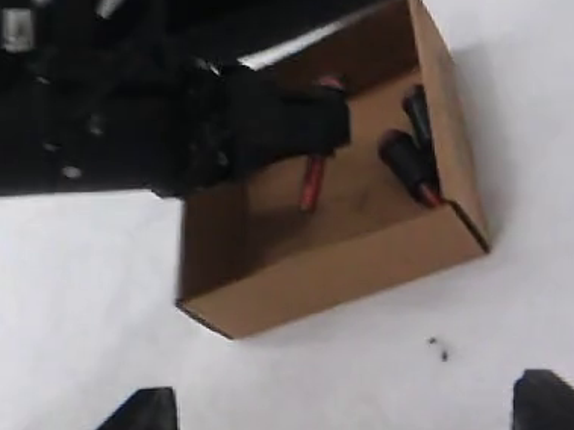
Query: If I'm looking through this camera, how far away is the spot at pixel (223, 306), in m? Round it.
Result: The camera is 0.42 m from the spot at pixel (223, 306).
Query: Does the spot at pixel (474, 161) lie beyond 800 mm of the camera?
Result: No.
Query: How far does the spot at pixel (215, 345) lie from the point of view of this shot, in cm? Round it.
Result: Approximately 46 cm.
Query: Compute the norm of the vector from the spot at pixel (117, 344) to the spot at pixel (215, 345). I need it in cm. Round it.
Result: Close to 9 cm.
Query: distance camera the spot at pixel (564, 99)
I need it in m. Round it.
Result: The camera is 0.41 m from the spot at pixel (564, 99).
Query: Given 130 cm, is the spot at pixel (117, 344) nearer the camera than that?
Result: Yes.
